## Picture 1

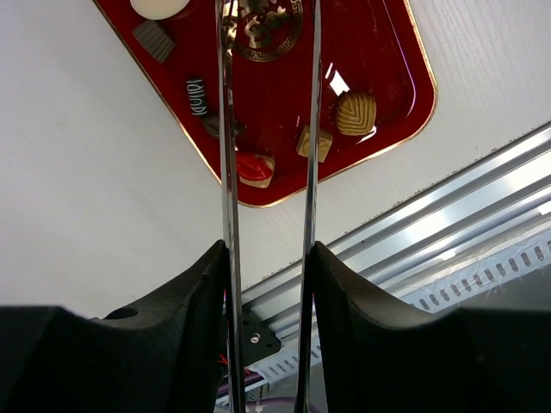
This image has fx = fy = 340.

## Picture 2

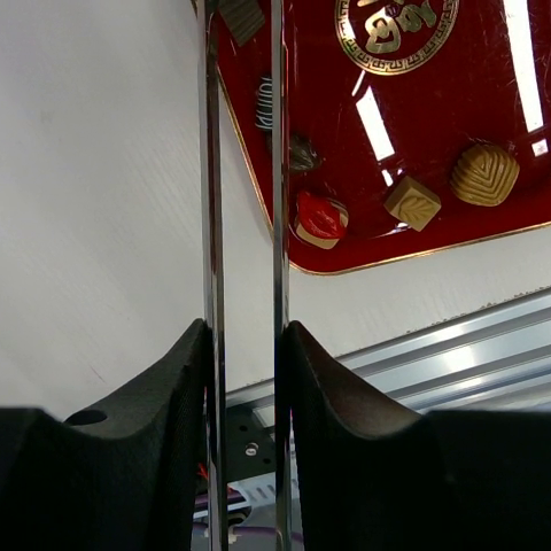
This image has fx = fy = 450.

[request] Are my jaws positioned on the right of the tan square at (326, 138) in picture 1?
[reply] no
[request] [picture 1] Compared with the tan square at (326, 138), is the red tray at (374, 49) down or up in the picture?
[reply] up
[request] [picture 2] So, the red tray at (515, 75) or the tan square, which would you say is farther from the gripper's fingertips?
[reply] the red tray
